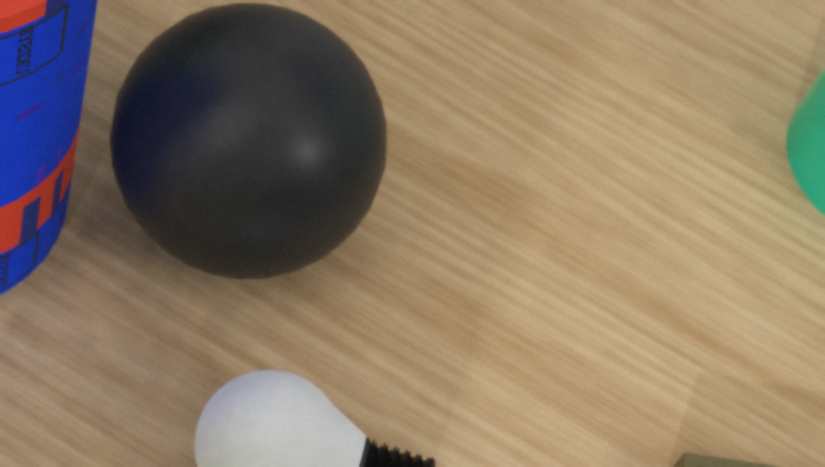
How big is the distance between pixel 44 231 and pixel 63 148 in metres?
0.028

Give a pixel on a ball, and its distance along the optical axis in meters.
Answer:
(248, 140), 0.402 meters

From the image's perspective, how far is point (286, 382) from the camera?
402 millimetres

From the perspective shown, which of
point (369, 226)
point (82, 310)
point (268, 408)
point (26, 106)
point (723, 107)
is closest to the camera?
point (26, 106)

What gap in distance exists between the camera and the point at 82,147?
1.519ft

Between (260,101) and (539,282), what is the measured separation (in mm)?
107

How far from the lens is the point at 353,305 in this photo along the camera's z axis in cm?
45.6

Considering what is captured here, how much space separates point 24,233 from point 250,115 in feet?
0.196

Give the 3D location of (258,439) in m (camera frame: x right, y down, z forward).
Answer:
(-0.034, 0.045, 0.392)

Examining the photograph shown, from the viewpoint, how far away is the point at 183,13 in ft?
1.628

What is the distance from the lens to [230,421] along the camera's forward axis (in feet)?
1.297

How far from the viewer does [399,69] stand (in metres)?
0.504

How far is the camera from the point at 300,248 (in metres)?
0.419

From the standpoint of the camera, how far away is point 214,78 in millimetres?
404

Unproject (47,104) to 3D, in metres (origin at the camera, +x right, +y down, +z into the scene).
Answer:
(-0.076, -0.027, 0.376)

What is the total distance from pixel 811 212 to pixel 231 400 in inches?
7.68

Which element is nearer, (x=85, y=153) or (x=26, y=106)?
(x=26, y=106)

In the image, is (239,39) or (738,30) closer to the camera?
(239,39)
